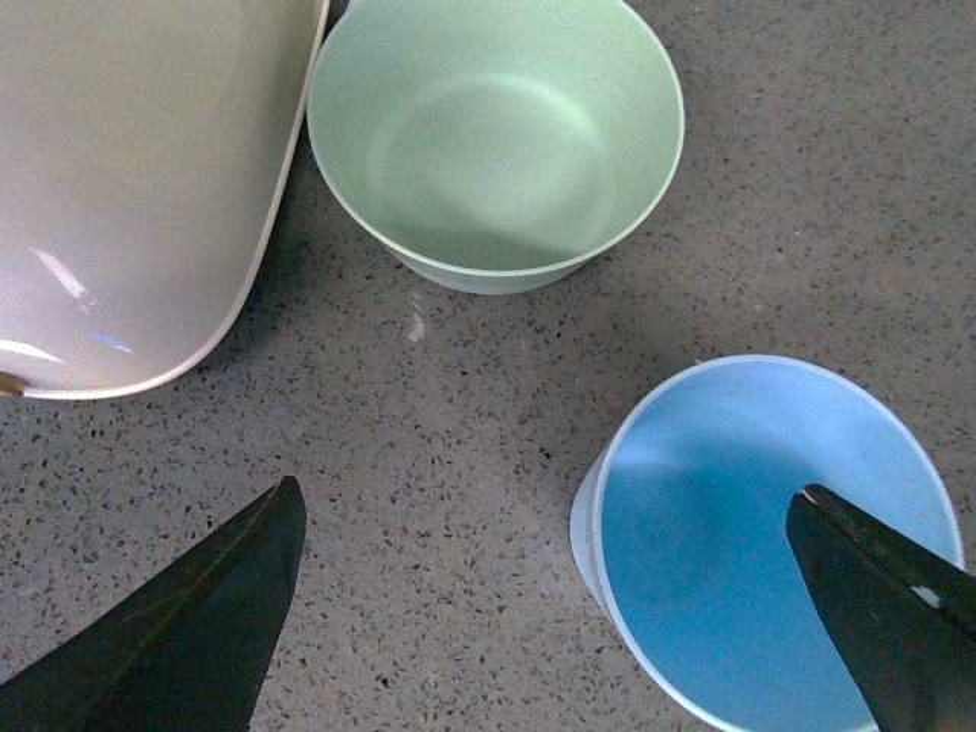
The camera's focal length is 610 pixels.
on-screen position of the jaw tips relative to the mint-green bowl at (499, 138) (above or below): below
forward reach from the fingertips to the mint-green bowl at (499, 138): 7 in
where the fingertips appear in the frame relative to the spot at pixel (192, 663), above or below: above
